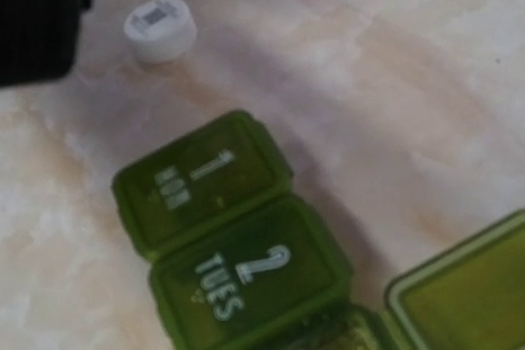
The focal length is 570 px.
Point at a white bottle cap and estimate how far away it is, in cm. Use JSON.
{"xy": [159, 28], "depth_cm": 19.8}
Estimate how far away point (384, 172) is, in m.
0.16
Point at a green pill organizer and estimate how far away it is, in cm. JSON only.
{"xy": [252, 272], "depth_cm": 12.4}
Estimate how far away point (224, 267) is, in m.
0.13
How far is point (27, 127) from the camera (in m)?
0.20
